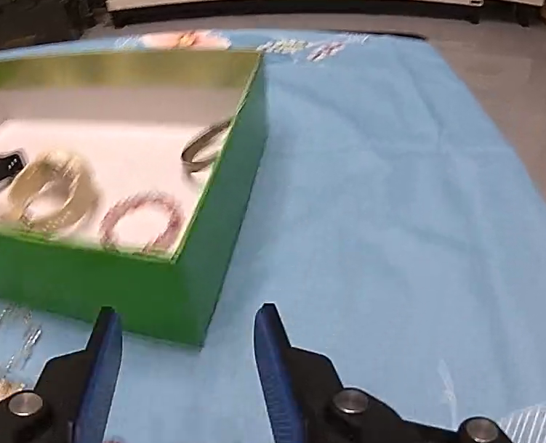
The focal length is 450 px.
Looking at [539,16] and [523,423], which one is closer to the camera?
[523,423]

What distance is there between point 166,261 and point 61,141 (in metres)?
0.250

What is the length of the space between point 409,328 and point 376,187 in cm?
11.4

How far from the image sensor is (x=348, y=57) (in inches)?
18.50

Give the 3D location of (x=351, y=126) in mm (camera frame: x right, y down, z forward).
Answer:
(67, -79, 367)

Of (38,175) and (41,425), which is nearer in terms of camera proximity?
(41,425)

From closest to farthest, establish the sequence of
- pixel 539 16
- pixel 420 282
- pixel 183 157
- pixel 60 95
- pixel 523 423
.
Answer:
1. pixel 523 423
2. pixel 420 282
3. pixel 183 157
4. pixel 60 95
5. pixel 539 16

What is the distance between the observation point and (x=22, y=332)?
22.1cm

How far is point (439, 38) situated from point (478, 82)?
377 millimetres

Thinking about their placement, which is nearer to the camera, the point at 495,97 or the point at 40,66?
the point at 40,66

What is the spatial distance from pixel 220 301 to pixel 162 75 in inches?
7.58

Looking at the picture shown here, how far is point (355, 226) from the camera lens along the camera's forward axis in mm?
284

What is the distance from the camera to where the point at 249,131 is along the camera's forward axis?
27.4 centimetres

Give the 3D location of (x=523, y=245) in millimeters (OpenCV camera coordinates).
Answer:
(172, 18, 270)

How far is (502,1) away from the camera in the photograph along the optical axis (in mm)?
1856

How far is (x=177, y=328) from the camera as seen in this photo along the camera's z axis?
208 millimetres

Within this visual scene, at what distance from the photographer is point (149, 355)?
21.7 centimetres

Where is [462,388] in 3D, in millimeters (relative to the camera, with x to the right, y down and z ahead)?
(100, 84, 203)

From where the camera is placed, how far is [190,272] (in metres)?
0.184

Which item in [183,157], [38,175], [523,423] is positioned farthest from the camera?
[183,157]

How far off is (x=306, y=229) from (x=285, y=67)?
23.4 cm

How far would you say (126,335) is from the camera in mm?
225

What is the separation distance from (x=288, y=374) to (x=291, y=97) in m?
0.343
